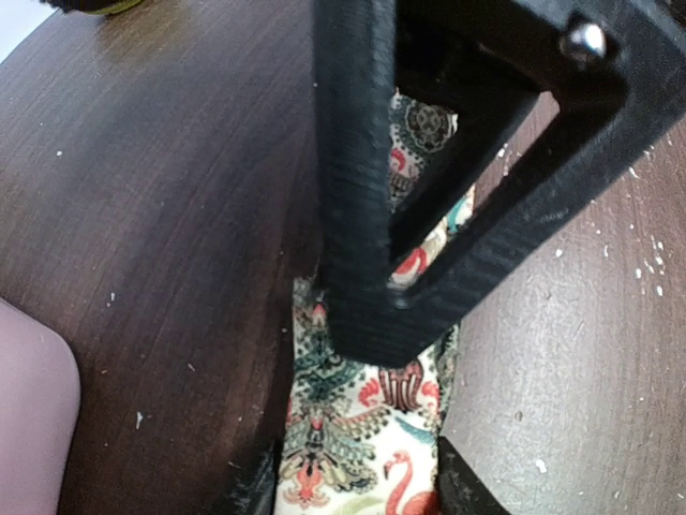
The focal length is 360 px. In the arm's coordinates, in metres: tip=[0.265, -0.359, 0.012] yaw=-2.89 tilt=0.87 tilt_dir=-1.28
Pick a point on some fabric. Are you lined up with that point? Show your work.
Fabric: pixel (362, 423)
Going straight down, the gripper lands at: (355, 455)
Gap right in the image ~ 0.002 m
Gap up in the image ~ 0.009 m
Image right, in the arm's axes = (cos(yaw), sin(yaw)) = (cos(-2.89), sin(-2.89)) = (-0.969, -0.249)
Image up, in the arm's axes = (-sin(yaw), cos(yaw)) = (0.249, -0.969)
Move = gap right * image right + gap up * image up = 0.002 * (-0.969, -0.249) + 0.009 * (0.249, -0.969) = (0.000, -0.009) m
New position = tip + move = (0.265, -0.359) + (0.000, -0.009) = (0.265, -0.368) m
Length of the move = sqrt(0.000**2 + (-0.009)**2) = 0.009 m
Lined up (within 0.02 m)? 0.009 < 0.02, so yes
